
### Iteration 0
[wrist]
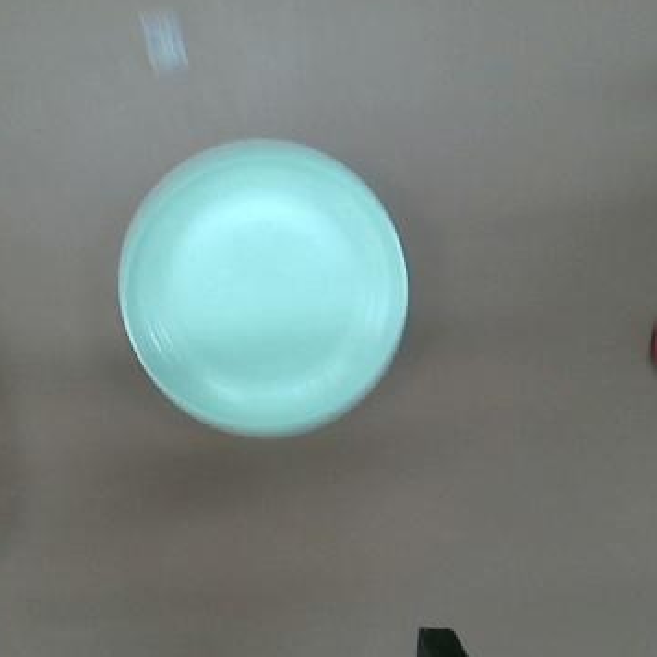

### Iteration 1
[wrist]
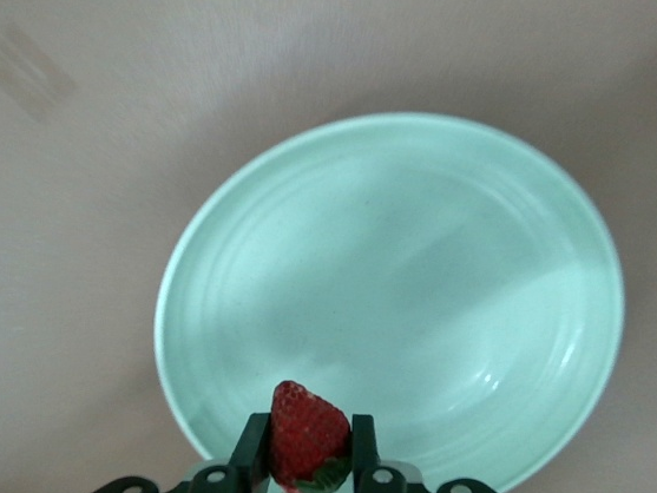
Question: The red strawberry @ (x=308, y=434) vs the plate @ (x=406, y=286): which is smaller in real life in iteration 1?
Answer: The red strawberry.

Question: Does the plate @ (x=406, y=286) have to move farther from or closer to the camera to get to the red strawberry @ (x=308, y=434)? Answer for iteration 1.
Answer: Closer.

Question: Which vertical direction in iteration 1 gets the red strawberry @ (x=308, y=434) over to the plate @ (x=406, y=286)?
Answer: Up.

